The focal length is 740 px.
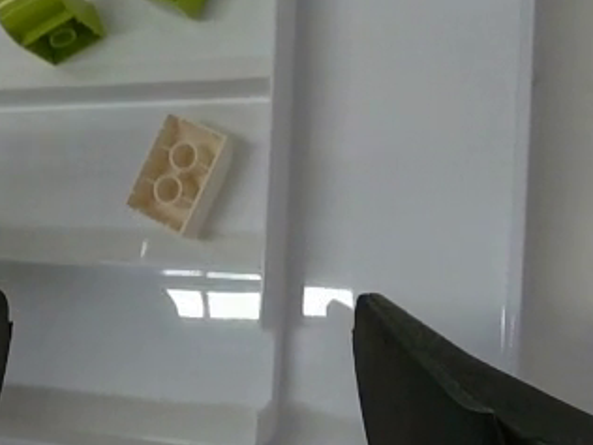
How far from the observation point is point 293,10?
1.093ft

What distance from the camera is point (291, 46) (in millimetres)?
331

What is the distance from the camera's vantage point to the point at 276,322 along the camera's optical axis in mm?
318

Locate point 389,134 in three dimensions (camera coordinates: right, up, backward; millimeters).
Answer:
(39, 38, -322)

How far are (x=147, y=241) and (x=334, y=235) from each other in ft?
0.288

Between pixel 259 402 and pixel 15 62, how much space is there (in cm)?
21.1

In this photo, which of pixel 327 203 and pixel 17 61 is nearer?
pixel 327 203

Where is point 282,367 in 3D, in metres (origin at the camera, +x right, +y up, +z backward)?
(-0.007, -0.063, -0.322)

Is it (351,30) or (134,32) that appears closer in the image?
(351,30)

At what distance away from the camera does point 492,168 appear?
12.31 inches

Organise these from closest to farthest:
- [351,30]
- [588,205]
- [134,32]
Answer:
1. [588,205]
2. [351,30]
3. [134,32]

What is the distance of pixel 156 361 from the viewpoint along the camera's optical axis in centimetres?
33.4

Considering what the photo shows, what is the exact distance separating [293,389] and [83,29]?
0.196 metres

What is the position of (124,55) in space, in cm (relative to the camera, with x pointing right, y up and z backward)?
(-8.4, 8.2, -35.3)

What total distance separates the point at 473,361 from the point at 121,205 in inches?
10.38

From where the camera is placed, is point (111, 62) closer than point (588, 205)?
No

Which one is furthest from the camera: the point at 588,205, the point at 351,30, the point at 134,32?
the point at 134,32

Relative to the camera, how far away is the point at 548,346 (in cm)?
30.3

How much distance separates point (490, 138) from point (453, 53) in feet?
0.130

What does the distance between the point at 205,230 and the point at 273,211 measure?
40 millimetres

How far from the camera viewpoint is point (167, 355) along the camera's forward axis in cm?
33.3

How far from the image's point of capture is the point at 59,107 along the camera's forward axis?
359 millimetres

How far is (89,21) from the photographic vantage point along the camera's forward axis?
1.116 feet
